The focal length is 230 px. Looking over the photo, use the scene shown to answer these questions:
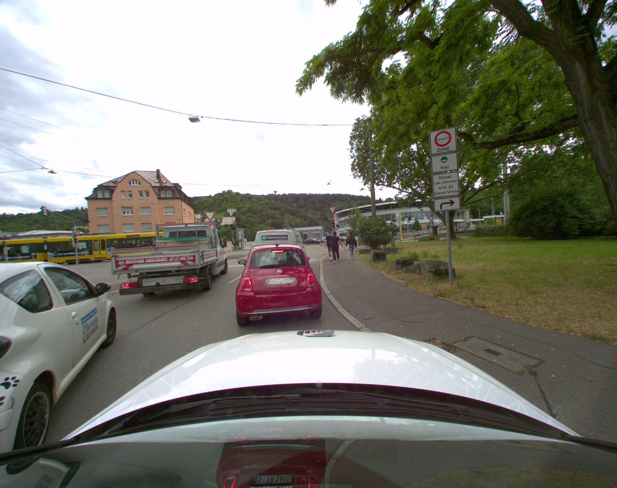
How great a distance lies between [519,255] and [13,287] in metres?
13.4

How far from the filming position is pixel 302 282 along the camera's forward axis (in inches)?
167

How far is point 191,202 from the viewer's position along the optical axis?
59031 millimetres

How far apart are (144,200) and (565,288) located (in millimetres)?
56267

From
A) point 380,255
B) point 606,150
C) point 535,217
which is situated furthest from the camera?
point 535,217

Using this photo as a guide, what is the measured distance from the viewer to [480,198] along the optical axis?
72.9 ft

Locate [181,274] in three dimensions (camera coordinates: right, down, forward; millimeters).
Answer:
(-4447, 1067, 7785)

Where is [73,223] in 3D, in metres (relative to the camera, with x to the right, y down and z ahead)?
(-27.52, -2.17, 26.57)

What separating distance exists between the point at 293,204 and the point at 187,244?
4140 centimetres

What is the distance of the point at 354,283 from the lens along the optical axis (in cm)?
733

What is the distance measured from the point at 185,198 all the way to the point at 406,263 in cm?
5663

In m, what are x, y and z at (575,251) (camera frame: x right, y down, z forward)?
(10.88, 0.36, 9.54)

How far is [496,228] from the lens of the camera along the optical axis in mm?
28958

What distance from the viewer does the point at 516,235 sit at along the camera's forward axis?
72.0 ft

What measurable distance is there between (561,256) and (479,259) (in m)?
2.59

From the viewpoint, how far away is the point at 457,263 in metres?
9.19

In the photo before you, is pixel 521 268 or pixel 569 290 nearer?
pixel 569 290

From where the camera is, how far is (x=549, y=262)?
735 cm

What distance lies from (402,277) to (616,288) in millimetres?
4253

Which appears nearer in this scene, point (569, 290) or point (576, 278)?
point (569, 290)

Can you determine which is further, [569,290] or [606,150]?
[569,290]

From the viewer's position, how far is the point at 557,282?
17.0 ft

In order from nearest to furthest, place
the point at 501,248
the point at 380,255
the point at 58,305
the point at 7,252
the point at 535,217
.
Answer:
the point at 58,305 < the point at 380,255 < the point at 501,248 < the point at 535,217 < the point at 7,252
